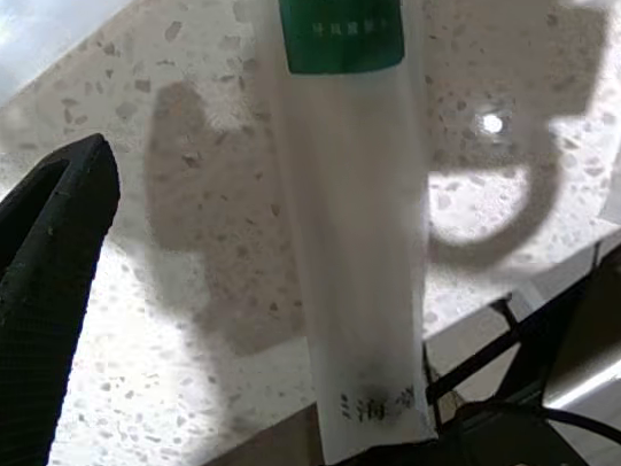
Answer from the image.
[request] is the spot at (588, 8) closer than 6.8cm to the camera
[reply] No
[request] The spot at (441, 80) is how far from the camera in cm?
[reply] 17.6cm
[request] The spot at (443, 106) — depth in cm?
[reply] 18.0cm
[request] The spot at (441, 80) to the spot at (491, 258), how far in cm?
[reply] 5.9cm
